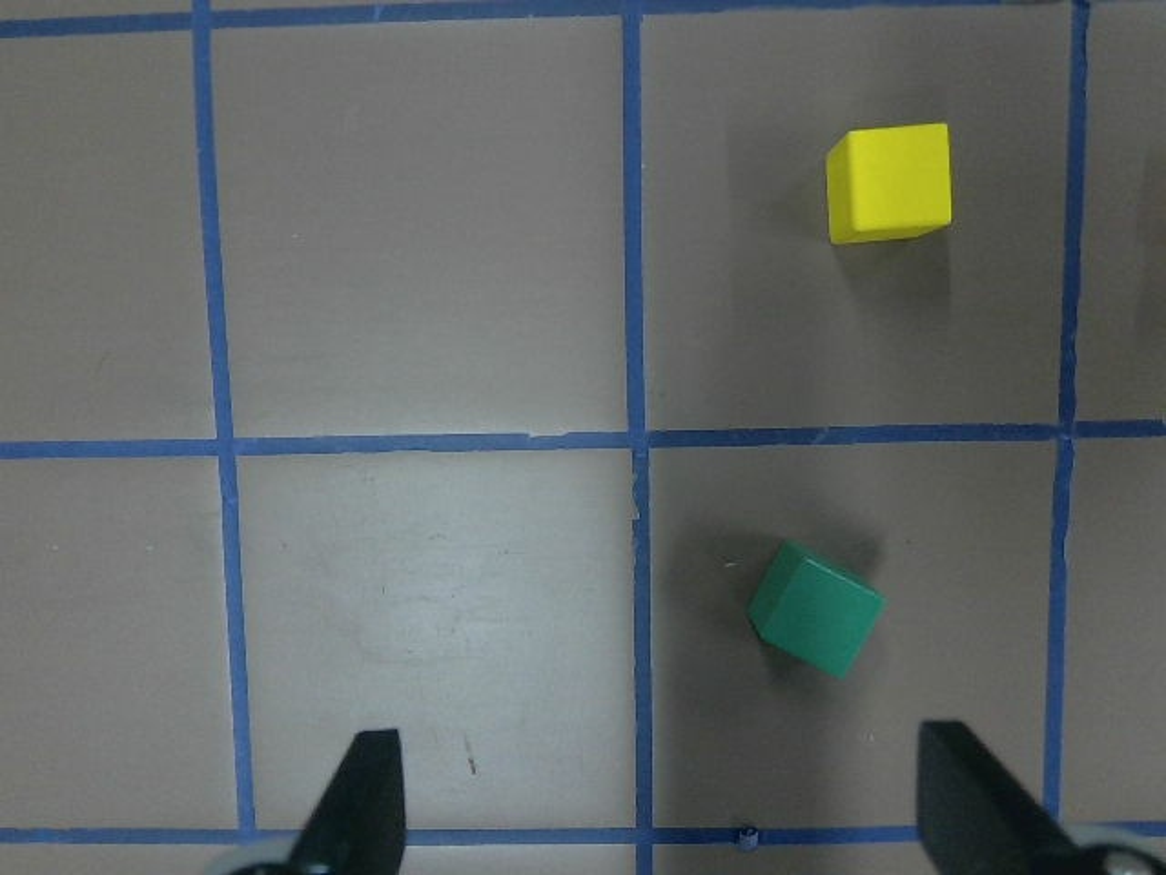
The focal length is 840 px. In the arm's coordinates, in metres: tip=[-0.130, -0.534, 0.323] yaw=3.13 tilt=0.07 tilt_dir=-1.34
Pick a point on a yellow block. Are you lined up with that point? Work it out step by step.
Yellow block: at (889, 183)
Spot straight below the gripper: (624, 515)
Gap right in the image ≈ 0.132 m
Gap up in the image ≈ 0.171 m
Image right, in the arm's axes = (cos(yaw), sin(yaw)) = (cos(3.13), sin(3.13)) = (-1.000, 0.012)
Image up, in the arm's axes = (-sin(yaw), cos(yaw)) = (-0.012, -1.000)
Move = gap right × image right + gap up × image up = 0.132 × (-1.000, 0.012) + 0.171 × (-0.012, -1.000) = (-0.134, -0.169) m
Goal = tip + move = (-0.130, -0.534) + (-0.134, -0.169) = (-0.264, -0.703) m
Distance to move = √((-0.134)² + (-0.169)²) = 0.216 m
Lined up (within 0.02 m)? 0.216 ≥ 0.02, so no
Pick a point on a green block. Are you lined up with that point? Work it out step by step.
Green block: at (813, 609)
Spot straight below the gripper: (624, 515)
Gap right in the image ≈ 0.096 m
Gap up in the image ≈ -0.043 m
Image right, in the arm's axes = (cos(yaw), sin(yaw)) = (cos(3.13), sin(3.13)) = (-1.000, 0.012)
Image up, in the arm's axes = (-sin(yaw), cos(yaw)) = (-0.012, -1.000)
Move = gap right × image right + gap up × image up = 0.096 × (-1.000, 0.012) + (-0.043) × (-0.012, -1.000) = (-0.095, 0.044) m
Goal = tip + move = (-0.130, -0.534) + (-0.095, 0.044) = (-0.225, -0.490) m
Distance to move = √((-0.095)² + 0.044²) = 0.105 m
Lined up (within 0.02 m)? 0.105 ≥ 0.02, so no
